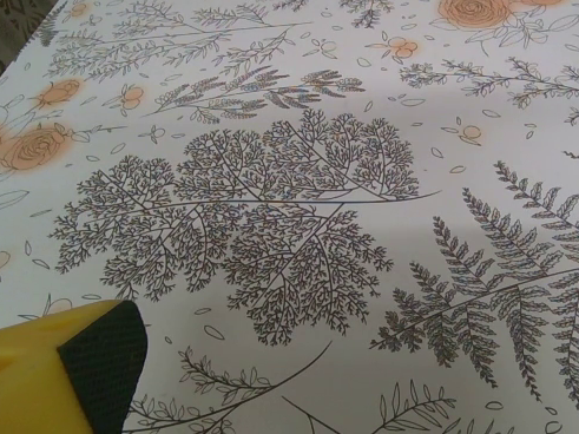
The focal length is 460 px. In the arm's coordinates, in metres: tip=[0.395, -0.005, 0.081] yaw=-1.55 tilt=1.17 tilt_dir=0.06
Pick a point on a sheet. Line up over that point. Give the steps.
Sheet: at (364, 139)
Going straight down, the gripper lands at: (384, 397)
Error right in the picture ~ -0.004 m
Error up in the picture ~ 0.105 m
Picture right, in the arm's axes = (cos(yaw), sin(yaw)) = (cos(-1.55), sin(-1.55)) = (0.021, -1.000)
Picture up, in the arm's axes = (-sin(yaw), cos(yaw)) = (1.000, 0.021)
Move = error right * picture right + error up * picture up = -0.004 * (0.021, -1.000) + 0.105 * (1.000, 0.021) = (0.105, 0.006) m
Target = tip + move = (0.395, -0.005) + (0.105, 0.006) = (0.500, 0.001) m
Length of the move = sqrt(0.105**2 + 0.006**2) = 0.105 m
Lined up already (within 0.02 m)? 0.105 >= 0.02, so no
